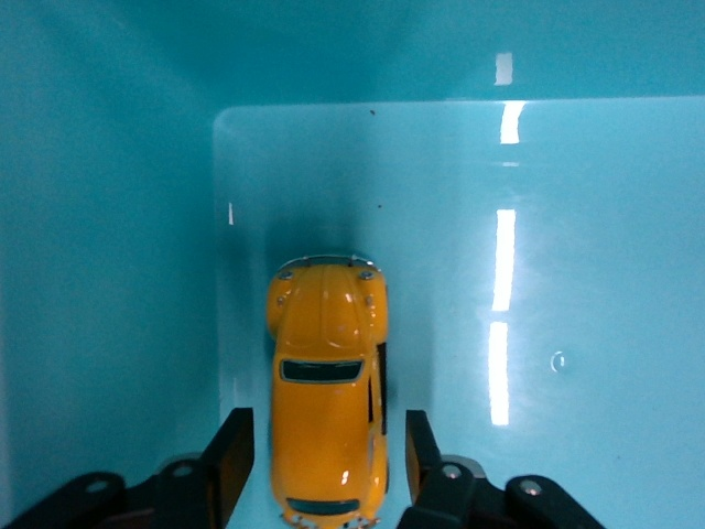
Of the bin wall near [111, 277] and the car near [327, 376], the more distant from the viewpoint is the car.
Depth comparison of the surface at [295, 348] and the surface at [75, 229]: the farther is the surface at [295, 348].
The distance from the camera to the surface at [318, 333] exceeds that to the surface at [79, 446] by 33 mm.
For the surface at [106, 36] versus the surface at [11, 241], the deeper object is the surface at [106, 36].
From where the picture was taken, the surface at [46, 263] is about 100 mm away.
